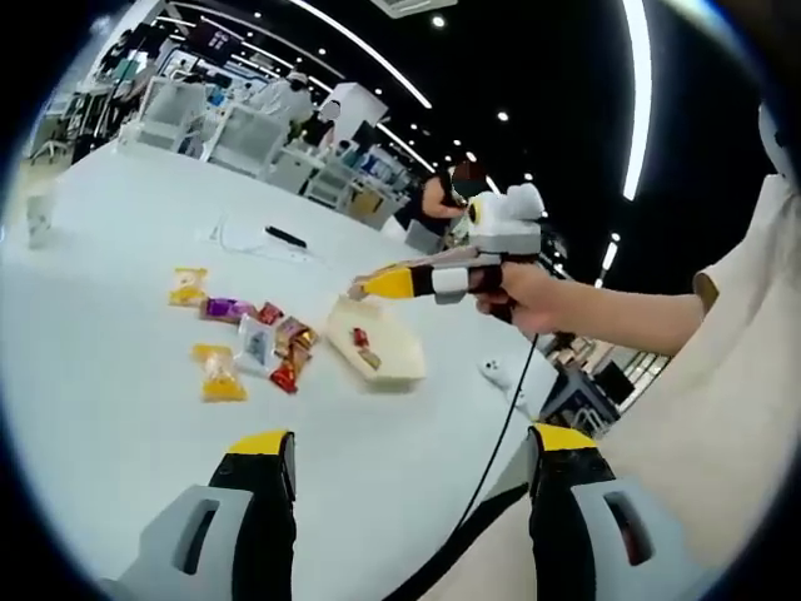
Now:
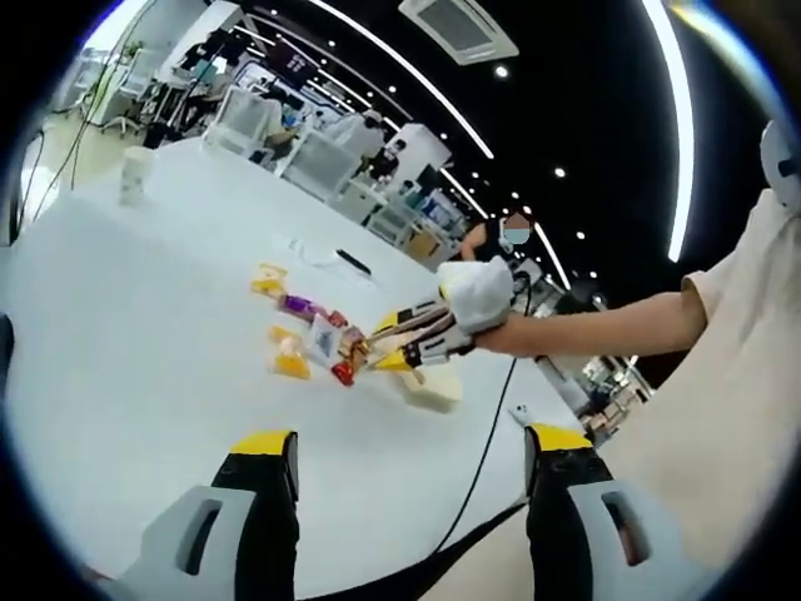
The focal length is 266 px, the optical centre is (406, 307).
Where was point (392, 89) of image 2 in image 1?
[322, 51]
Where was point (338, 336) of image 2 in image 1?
[272, 334]
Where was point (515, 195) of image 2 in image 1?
[457, 143]
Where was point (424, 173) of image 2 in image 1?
[361, 130]
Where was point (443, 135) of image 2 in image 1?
[378, 91]
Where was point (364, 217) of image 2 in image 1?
[301, 184]
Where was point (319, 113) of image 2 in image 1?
[248, 86]
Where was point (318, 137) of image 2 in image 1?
[243, 110]
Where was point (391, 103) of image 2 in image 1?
[321, 65]
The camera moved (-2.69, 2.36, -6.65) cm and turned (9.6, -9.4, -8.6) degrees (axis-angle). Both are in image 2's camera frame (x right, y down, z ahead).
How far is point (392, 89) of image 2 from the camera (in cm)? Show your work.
Match in image 1: (322, 51)
Lens distortion: too large to triangulate
Estimated depth ≈ 409.6 cm
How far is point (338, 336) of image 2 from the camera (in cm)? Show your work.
Match in image 1: (272, 334)
Lens distortion: too large to triangulate
Estimated depth ≈ 41.3 cm
